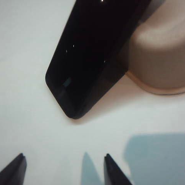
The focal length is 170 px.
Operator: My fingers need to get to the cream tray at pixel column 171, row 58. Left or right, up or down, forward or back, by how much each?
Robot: 7.8 centimetres right; 3.2 centimetres up; 7.1 centimetres forward.
